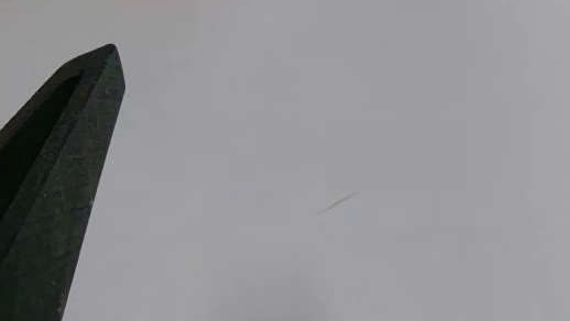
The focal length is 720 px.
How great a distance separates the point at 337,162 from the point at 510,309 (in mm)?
92

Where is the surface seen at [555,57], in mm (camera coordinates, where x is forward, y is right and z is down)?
(376, 147, -56)

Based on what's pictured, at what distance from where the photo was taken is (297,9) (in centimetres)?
36.8

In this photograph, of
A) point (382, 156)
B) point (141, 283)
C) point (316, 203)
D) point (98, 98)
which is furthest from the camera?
point (382, 156)

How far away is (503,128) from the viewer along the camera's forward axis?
1.101 feet

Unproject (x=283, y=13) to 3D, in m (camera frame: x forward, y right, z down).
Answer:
(0.364, 0.000, -0.076)

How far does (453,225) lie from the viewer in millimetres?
295

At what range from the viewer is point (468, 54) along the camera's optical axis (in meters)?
0.366

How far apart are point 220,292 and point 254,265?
0.67 inches

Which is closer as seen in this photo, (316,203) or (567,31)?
(316,203)

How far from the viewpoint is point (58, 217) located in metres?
0.096

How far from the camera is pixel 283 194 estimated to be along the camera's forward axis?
0.292m

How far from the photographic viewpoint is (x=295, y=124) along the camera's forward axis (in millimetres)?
316

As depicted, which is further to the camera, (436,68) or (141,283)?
(436,68)

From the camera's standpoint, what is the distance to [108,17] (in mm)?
342

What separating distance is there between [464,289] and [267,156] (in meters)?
0.096

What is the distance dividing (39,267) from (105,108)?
0.108 feet

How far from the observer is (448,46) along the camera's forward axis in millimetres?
367

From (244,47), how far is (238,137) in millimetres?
58

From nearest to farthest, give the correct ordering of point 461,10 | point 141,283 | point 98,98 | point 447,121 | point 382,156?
point 98,98 → point 141,283 → point 382,156 → point 447,121 → point 461,10

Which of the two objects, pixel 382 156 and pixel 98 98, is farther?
pixel 382 156

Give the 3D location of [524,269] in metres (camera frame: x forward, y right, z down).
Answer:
(0.286, 0.097, 0.044)

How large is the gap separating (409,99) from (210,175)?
4.17 inches
